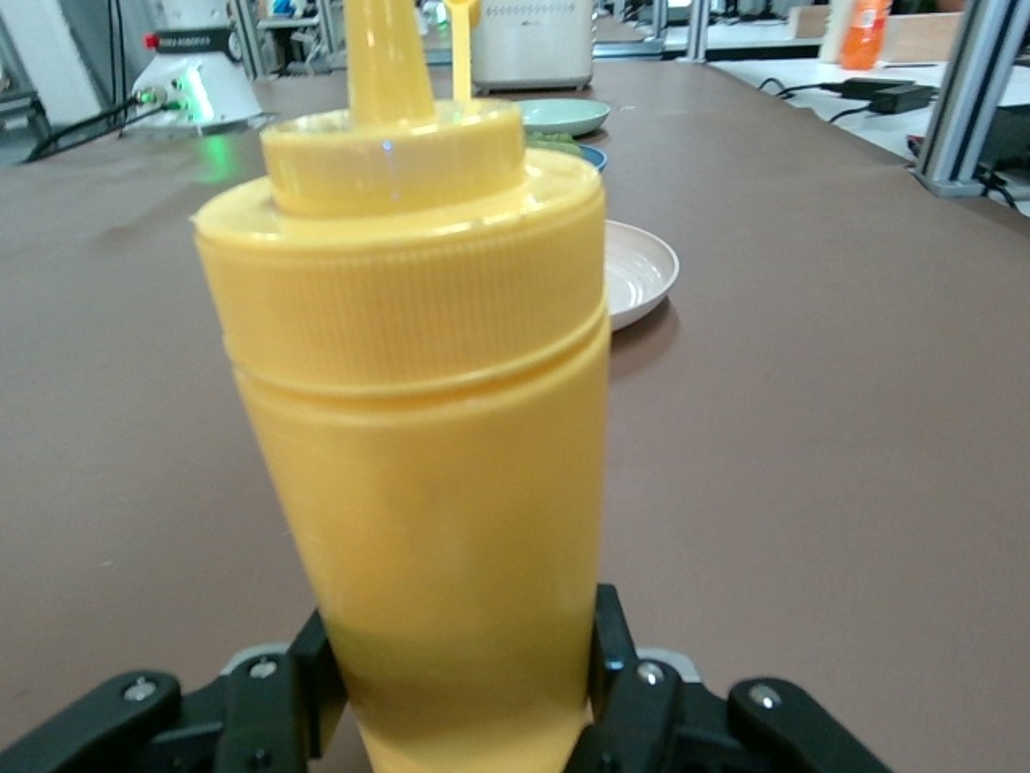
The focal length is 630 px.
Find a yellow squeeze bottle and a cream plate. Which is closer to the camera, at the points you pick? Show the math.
Yellow squeeze bottle: pixel (406, 281), depth: about 6.3 cm
Cream plate: pixel (641, 264), depth: about 46.1 cm
Compare the depths: 6.3 < 46.1
Closer to the camera: yellow squeeze bottle
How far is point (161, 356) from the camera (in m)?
0.396
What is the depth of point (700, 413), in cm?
31.7
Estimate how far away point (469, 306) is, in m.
0.067
